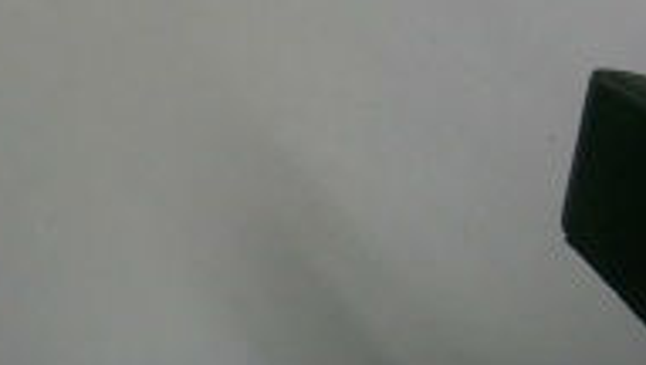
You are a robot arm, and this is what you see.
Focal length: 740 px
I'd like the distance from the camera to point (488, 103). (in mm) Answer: 194 millimetres or so.
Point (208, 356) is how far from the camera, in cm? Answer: The camera is 16.4 centimetres from point (208, 356).
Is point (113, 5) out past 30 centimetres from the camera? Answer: nope
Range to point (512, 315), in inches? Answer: Close to 6.6 inches.
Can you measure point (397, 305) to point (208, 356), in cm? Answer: Close to 4.3 centimetres.
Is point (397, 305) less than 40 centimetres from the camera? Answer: yep
